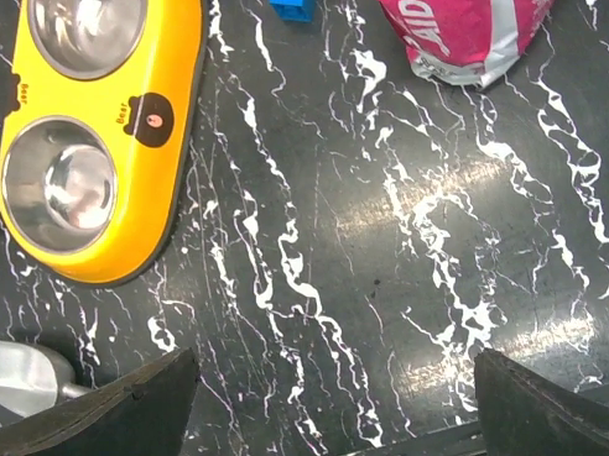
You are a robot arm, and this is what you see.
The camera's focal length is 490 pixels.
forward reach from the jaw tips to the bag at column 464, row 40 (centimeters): 29.3
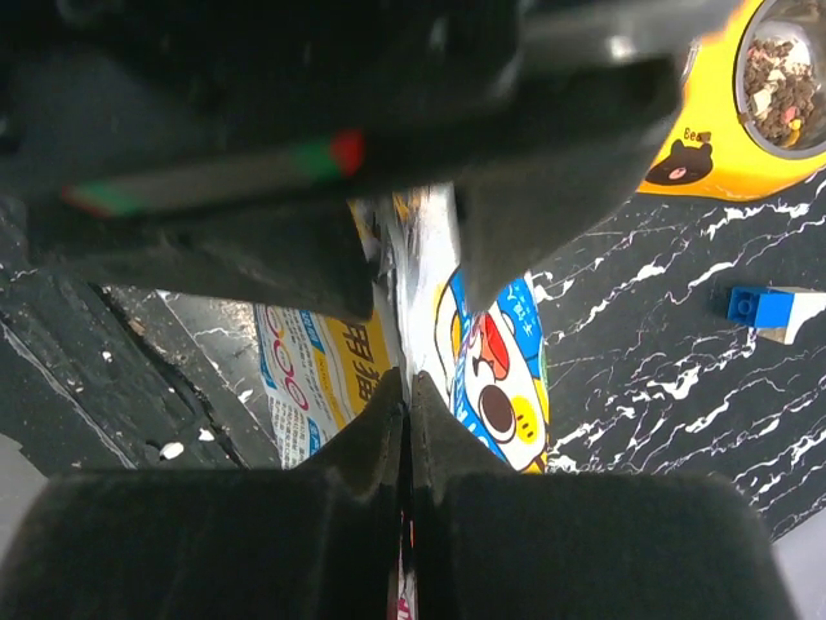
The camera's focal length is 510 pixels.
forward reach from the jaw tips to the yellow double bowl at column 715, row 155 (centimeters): 26.5
